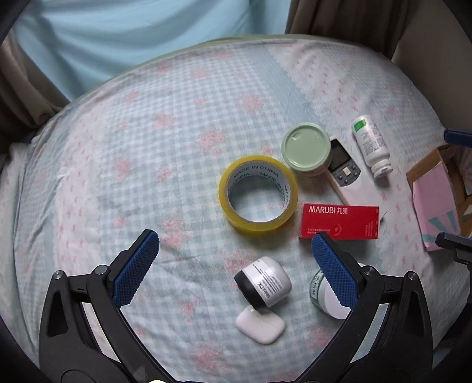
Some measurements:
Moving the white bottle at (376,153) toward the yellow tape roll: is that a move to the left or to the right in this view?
left
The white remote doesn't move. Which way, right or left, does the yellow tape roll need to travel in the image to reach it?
right
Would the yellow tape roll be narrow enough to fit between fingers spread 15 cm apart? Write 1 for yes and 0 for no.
1
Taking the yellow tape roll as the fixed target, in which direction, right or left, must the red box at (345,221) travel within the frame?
left
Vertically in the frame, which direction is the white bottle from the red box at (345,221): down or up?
up
